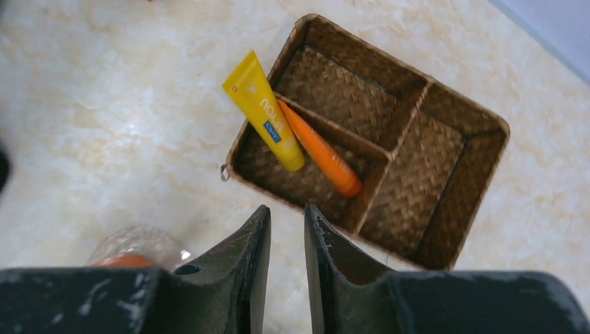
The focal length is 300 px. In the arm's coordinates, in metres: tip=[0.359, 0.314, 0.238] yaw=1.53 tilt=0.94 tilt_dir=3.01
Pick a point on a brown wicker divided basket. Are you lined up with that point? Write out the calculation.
Brown wicker divided basket: pixel (419, 139)
Spot straight below the gripper: (268, 199)
Offset right in the picture ≈ 0.199 m
Offset up in the picture ≈ 0.077 m
Picture right, in the arm's axes = (cos(yaw), sin(yaw)) = (cos(1.53), sin(1.53)) = (0.041, 0.999)
Picture up, in the arm's axes = (-sin(yaw), cos(yaw)) = (-0.999, 0.041)
Move = offset right × picture right + offset up × picture up = 0.199 × (0.041, 0.999) + 0.077 × (-0.999, 0.041) = (-0.069, 0.202) m
Goal = tip + move = (0.359, 0.314) + (-0.069, 0.202) = (0.290, 0.516) m
Distance to move = √((-0.069)² + 0.202²) = 0.213 m
Lined up (within 0.02 m)? 0.213 ≥ 0.02, so no
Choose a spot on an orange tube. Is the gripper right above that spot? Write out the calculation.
Orange tube: pixel (332, 165)
Spot straight below the gripper: (268, 199)
Offset right in the picture ≈ 0.071 m
Offset up in the picture ≈ 0.038 m
Picture right, in the arm's axes = (cos(yaw), sin(yaw)) = (cos(1.53), sin(1.53)) = (0.041, 0.999)
Picture up, in the arm's axes = (-sin(yaw), cos(yaw)) = (-0.999, 0.041)
Move = offset right × picture right + offset up × picture up = 0.071 × (0.041, 0.999) + 0.038 × (-0.999, 0.041) = (-0.035, 0.072) m
Goal = tip + move = (0.359, 0.314) + (-0.035, 0.072) = (0.324, 0.386) m
Distance to move = √((-0.035)² + 0.072²) = 0.080 m
Lined up (within 0.02 m)? 0.080 ≥ 0.02, so no
